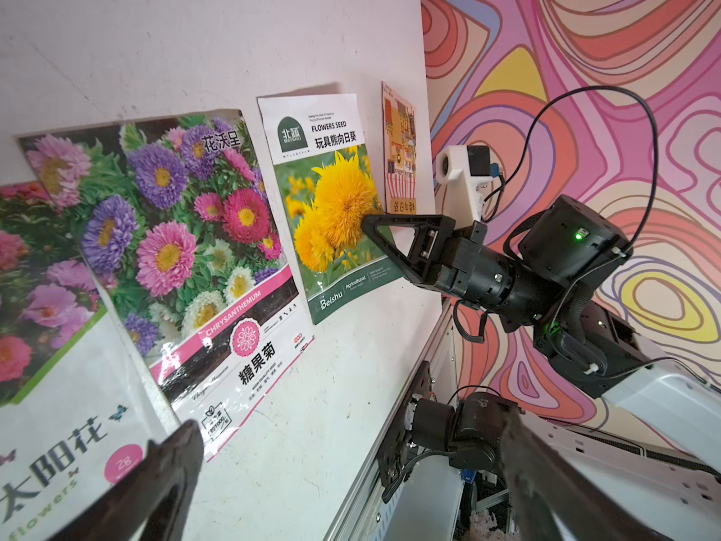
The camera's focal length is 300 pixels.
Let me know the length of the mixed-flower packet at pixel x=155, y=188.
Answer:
The actual length of the mixed-flower packet at pixel x=155, y=188 is close to 17.4 centimetres.
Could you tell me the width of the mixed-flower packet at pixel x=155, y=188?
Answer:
The mixed-flower packet at pixel x=155, y=188 is approximately 10.7 centimetres in width.
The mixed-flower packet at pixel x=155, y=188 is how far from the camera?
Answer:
The depth at the mixed-flower packet at pixel x=155, y=188 is 15.4 centimetres.
